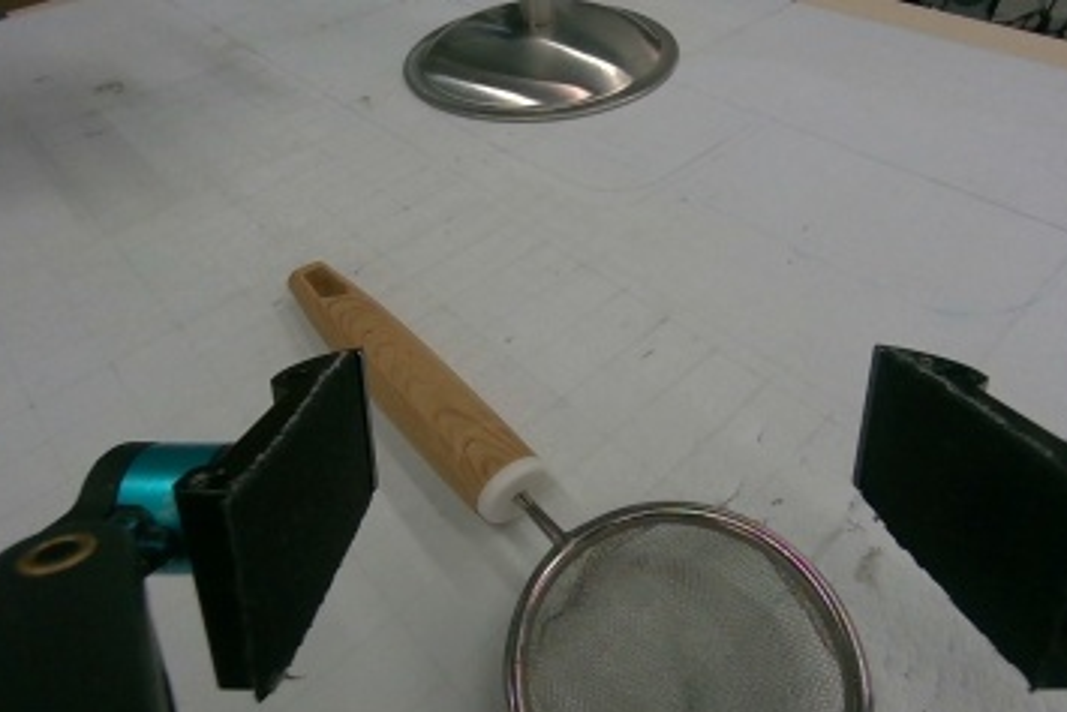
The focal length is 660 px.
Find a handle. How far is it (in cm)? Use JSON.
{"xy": [470, 443], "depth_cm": 15.7}
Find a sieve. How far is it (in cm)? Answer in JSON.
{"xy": [680, 623], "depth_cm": 14.6}
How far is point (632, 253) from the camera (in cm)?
23.6
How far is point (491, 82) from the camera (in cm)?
32.5
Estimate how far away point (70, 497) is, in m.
0.179
